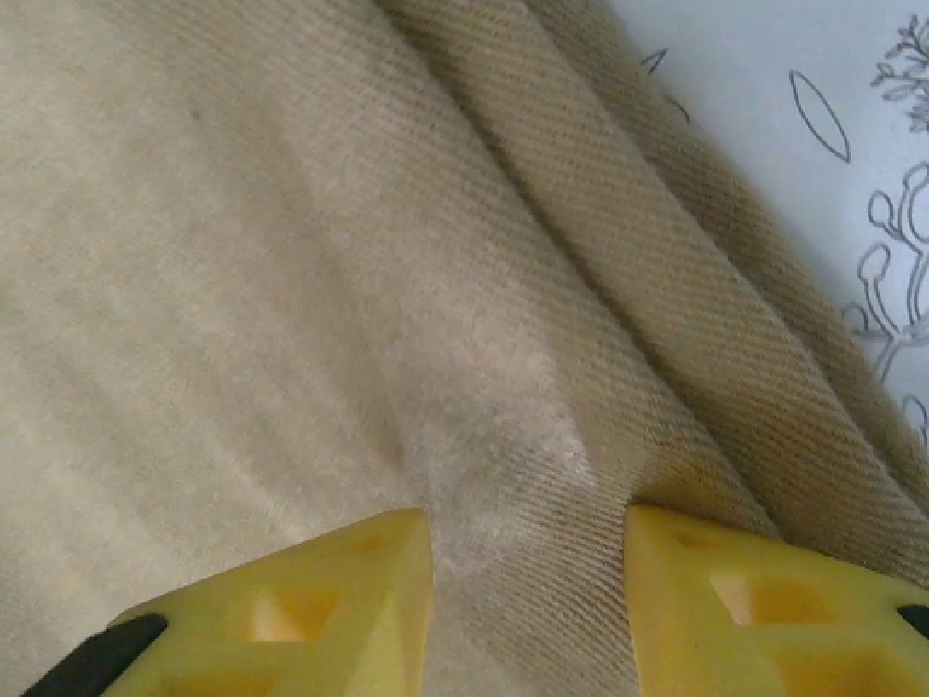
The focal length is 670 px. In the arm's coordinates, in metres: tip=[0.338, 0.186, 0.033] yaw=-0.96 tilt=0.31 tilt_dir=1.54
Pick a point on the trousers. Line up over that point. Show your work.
Trousers: pixel (312, 188)
Spot straight below the gripper: (539, 513)
Gap right in the picture ≈ -0.035 m
Gap up in the picture ≈ 0.048 m
Picture right, in the arm's axes = (cos(yaw), sin(yaw)) = (cos(-0.96), sin(-0.96)) = (0.574, -0.819)
Picture up, in the arm's axes = (-sin(yaw), cos(yaw)) = (0.819, 0.574)
Move = gap right × picture right + gap up × picture up = -0.035 × (0.574, -0.819) + 0.048 × (0.819, 0.574) = (0.019, 0.056) m
Goal = tip + move = (0.338, 0.186) + (0.019, 0.056) = (0.357, 0.242) m
Distance to move = √(0.019² + 0.056²) = 0.059 m
Already lined up (within 0.02 m)? 0.059 ≥ 0.02, so no
